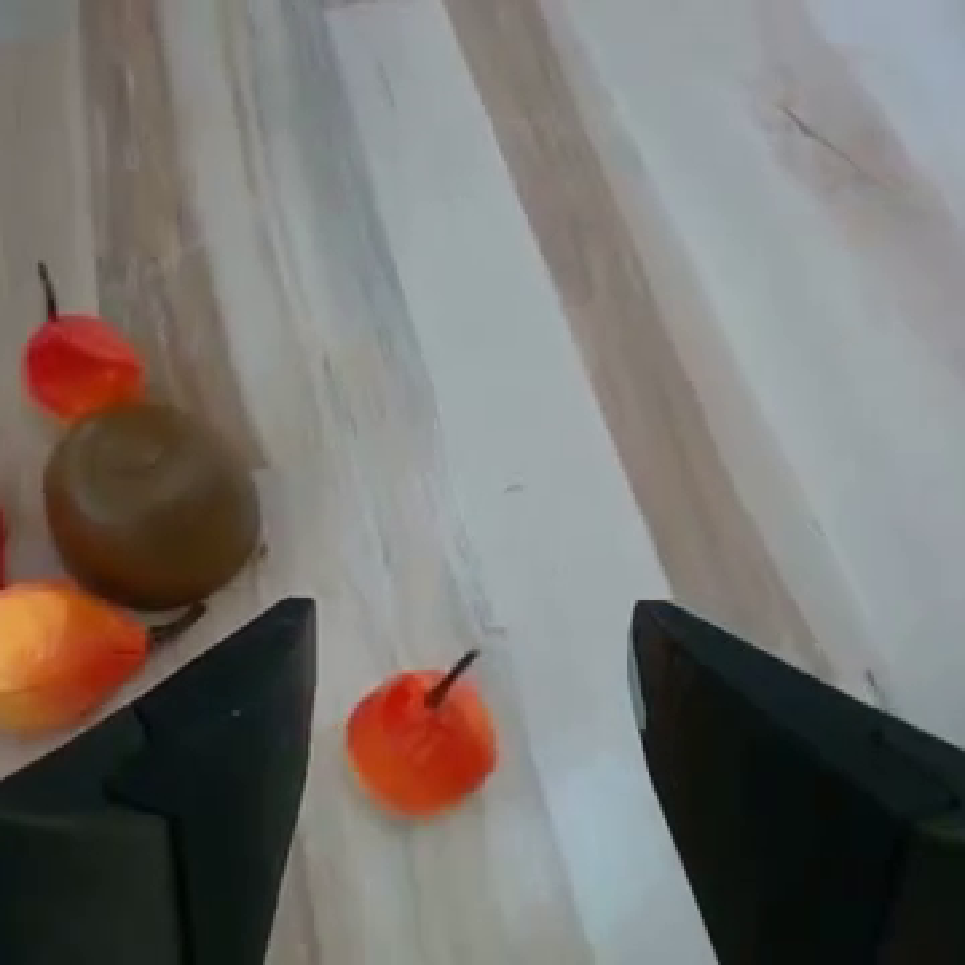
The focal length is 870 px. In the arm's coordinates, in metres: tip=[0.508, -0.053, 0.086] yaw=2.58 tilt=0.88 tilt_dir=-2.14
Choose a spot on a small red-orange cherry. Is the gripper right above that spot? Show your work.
Small red-orange cherry: at (419, 743)
Spot straight below the gripper: (446, 758)
Error right in the picture: about -0.005 m
Error up in the picture: about 0.003 m
Picture right, in the arm's axes = (cos(yaw), sin(yaw)) = (cos(2.58), sin(2.58)) = (-0.846, 0.533)
Picture up, in the arm's axes = (-sin(yaw), cos(yaw)) = (-0.533, -0.846)
Move = error right * picture right + error up * picture up = -0.005 * (-0.846, 0.533) + 0.003 * (-0.533, -0.846) = (0.003, -0.005) m
Target = tip + move = (0.508, -0.053) + (0.003, -0.005) = (0.511, -0.058) m
Length of the move = sqrt(0.003^2 + (-0.005)^2) = 0.006 m
Lined up (within 0.02 m)? 0.006 < 0.02, so yes
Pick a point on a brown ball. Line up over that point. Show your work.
Brown ball: at (154, 502)
Spot straight below the gripper: (446, 758)
Error right in the picture: about -0.064 m
Error up in the picture: about 0.054 m
Picture right, in the arm's axes = (cos(yaw), sin(yaw)) = (cos(2.58), sin(2.58)) = (-0.846, 0.533)
Picture up, in the arm's axes = (-sin(yaw), cos(yaw)) = (-0.533, -0.846)
Move = error right * picture right + error up * picture up = -0.064 * (-0.846, 0.533) + 0.054 * (-0.533, -0.846) = (0.025, -0.080) m
Target = tip + move = (0.508, -0.053) + (0.025, -0.080) = (0.533, -0.133) m
Length of the move = sqrt(0.025^2 + (-0.080)^2) = 0.084 m
Already lined up (within 0.02 m)? 0.084 >= 0.02, so no
